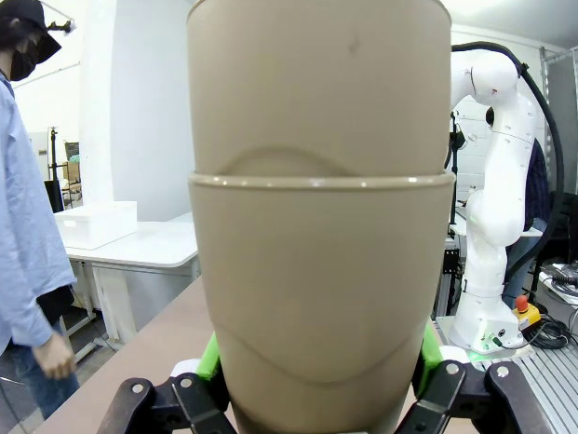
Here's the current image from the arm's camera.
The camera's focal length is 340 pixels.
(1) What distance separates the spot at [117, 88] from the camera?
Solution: 1.76 m.
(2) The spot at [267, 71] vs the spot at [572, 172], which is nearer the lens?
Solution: The spot at [267, 71].
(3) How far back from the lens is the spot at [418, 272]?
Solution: 0.08 m.
